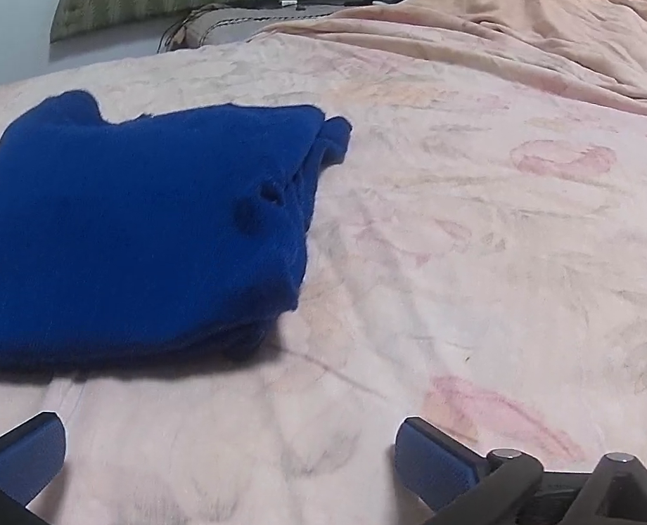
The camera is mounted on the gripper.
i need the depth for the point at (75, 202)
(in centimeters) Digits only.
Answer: 23.6
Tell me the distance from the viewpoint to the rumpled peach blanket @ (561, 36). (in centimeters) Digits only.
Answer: 58.8
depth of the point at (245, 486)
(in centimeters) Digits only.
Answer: 14.8
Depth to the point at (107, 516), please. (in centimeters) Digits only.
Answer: 13.6
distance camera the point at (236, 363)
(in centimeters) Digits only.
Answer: 19.5
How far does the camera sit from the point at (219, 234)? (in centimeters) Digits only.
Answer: 22.4
